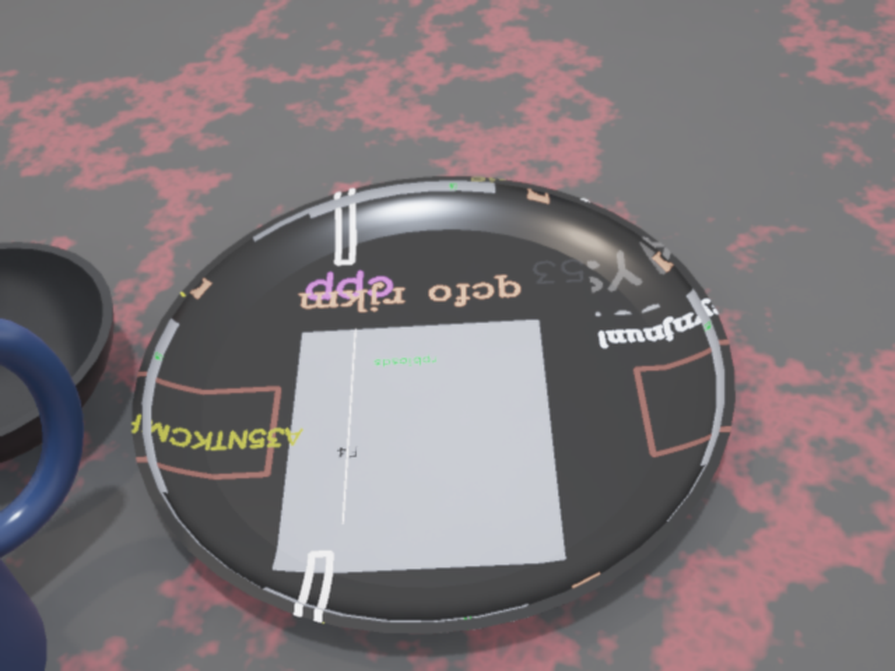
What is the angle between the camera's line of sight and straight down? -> 44 degrees.
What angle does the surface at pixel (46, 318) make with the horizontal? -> 46 degrees.
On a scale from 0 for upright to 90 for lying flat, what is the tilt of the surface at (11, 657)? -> 0 degrees.
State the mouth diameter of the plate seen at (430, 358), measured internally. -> 0.17 m.
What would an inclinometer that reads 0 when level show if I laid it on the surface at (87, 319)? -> 56 degrees.
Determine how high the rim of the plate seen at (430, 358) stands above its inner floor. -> 0.01 m.
